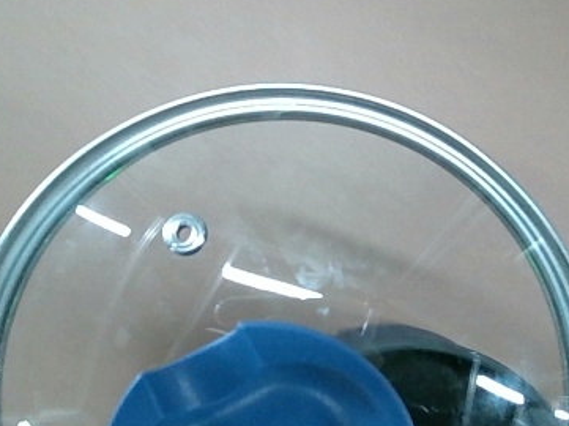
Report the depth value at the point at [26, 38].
It's roughly 0.365 metres from the lens.
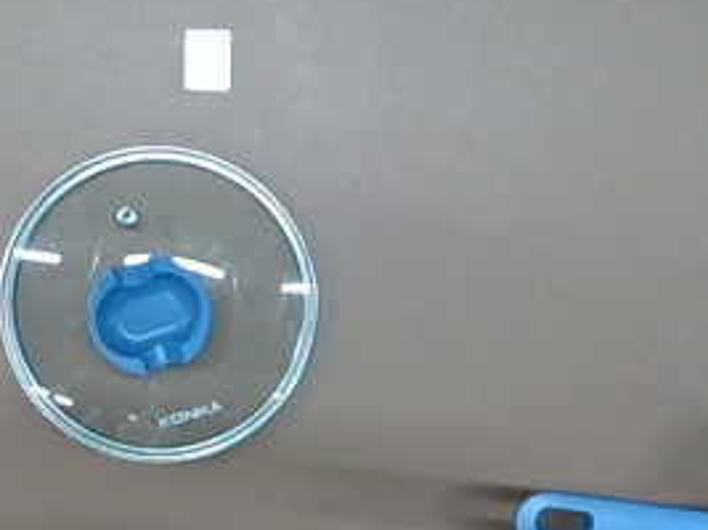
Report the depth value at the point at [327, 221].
It's roughly 0.560 metres from the lens.
